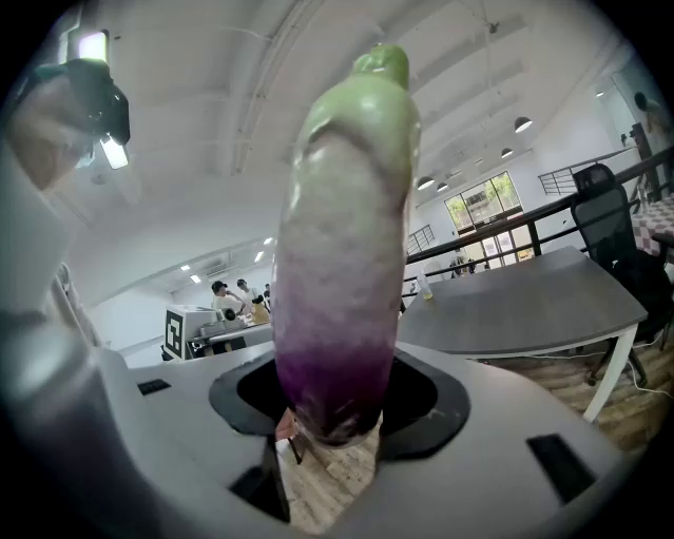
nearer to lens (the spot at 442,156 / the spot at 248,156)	the spot at 248,156
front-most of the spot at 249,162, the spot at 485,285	the spot at 485,285
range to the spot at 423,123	299 centimetres
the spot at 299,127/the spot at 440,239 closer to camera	the spot at 299,127
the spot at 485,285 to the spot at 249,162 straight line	342 centimetres
